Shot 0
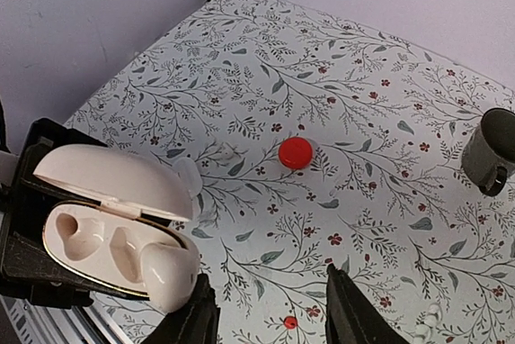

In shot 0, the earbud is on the left.
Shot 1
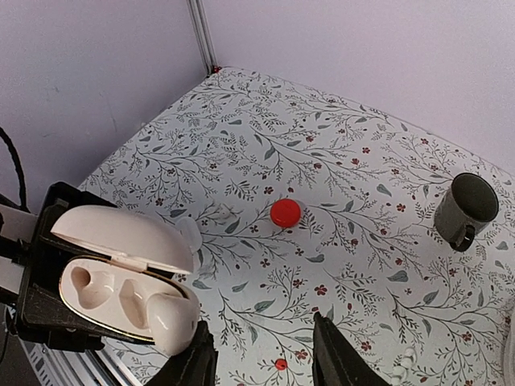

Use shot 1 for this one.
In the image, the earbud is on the left.
